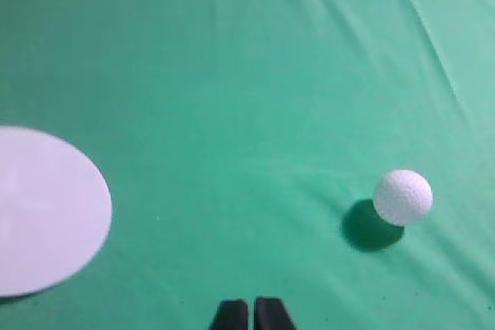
the ball at <403, 194>_width: 3.9 cm
